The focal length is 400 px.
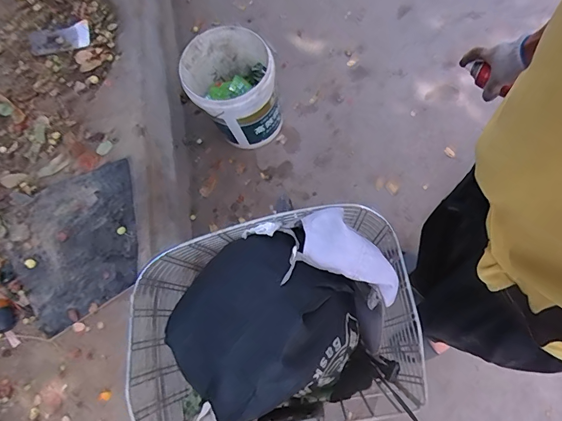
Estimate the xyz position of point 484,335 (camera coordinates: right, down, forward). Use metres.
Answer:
(0.292, 0.179, 0.538)

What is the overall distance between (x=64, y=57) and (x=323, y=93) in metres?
0.865

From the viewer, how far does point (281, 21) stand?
1705mm

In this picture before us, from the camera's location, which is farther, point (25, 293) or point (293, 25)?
point (293, 25)

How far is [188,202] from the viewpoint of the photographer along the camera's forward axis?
4.748 ft

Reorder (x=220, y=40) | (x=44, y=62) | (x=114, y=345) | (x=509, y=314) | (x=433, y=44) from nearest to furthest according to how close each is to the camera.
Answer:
(x=509, y=314) < (x=114, y=345) < (x=44, y=62) < (x=220, y=40) < (x=433, y=44)

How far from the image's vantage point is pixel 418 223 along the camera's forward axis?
1.378 metres

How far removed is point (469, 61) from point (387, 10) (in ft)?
3.635

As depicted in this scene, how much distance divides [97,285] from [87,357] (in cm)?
15.7

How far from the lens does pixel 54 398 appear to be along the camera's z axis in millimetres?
927

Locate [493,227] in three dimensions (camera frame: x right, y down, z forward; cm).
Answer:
(23.9, 1.9, 41.9)

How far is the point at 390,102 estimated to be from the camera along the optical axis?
1545mm

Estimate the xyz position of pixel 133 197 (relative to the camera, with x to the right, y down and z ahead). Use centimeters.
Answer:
(-35.7, -3.2, 104.3)

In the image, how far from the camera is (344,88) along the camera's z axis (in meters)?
1.580

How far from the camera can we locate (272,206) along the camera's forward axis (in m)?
1.463

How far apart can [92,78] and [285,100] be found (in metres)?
0.686

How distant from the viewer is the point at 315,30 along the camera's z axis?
1.686 metres

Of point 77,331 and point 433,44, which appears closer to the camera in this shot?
point 77,331

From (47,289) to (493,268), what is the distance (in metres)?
0.952

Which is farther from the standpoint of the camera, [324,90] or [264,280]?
[324,90]

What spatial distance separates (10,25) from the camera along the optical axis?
3.902 feet

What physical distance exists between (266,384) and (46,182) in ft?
2.942

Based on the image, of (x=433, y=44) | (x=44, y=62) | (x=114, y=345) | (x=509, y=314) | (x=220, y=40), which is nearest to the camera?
(x=509, y=314)
